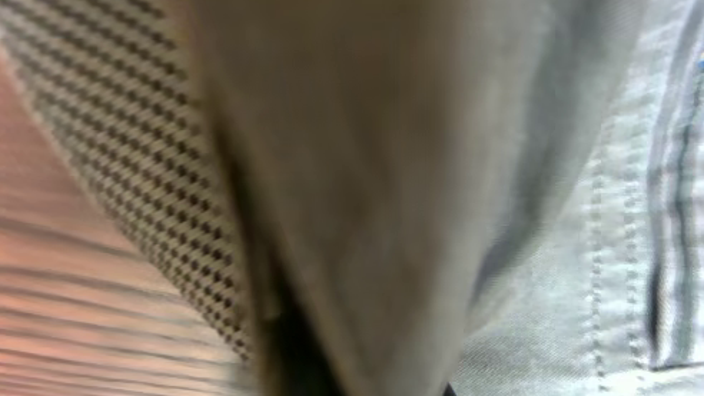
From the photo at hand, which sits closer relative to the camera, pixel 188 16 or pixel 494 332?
pixel 188 16

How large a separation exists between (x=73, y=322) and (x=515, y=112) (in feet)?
0.363

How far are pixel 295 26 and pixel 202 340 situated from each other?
77mm

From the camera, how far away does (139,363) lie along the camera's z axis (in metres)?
0.115

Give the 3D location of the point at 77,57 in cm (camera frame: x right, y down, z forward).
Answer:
(-4.9, -2.5, 8.6)

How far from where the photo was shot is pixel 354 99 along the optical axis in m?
0.095

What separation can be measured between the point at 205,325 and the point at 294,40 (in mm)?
70

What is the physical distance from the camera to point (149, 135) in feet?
0.298

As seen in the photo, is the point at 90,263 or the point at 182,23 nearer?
the point at 182,23

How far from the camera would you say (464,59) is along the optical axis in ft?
0.303

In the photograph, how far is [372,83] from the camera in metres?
0.094

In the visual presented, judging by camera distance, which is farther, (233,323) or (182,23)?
(233,323)

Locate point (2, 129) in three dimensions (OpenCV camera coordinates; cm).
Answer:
(-6.9, -1.4, 9.4)

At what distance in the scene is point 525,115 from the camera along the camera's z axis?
9.6cm

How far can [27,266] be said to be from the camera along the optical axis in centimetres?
10.5

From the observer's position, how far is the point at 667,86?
0.097 m

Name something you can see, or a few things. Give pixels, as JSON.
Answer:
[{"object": "grey shorts", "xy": [387, 162]}]

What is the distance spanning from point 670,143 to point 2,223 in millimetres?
147
